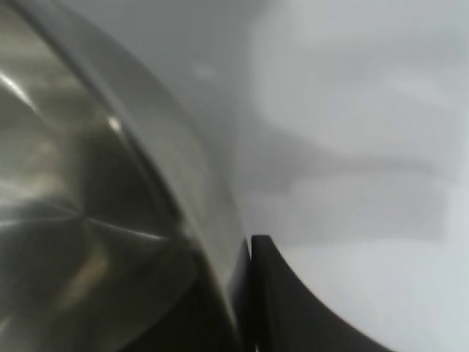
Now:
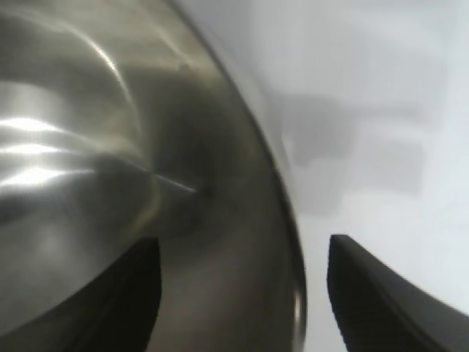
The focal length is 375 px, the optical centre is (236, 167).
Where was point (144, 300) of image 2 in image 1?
on the gripper
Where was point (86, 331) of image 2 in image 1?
on the gripper
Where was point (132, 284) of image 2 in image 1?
on the gripper
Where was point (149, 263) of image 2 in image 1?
on the gripper
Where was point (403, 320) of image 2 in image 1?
on the gripper
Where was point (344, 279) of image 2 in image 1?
on the gripper
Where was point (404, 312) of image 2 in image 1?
on the gripper
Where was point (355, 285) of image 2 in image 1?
on the gripper
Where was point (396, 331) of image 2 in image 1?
on the gripper
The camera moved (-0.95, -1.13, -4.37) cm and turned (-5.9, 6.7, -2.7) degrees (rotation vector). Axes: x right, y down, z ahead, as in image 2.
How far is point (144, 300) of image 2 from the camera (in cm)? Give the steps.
In image 1: it moves with the camera, so can't triangulate
Depth by eye ≈ 10.6 cm
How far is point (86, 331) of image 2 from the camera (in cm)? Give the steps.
In image 1: it moves with the camera, so can't triangulate
Depth by eye ≈ 7.3 cm
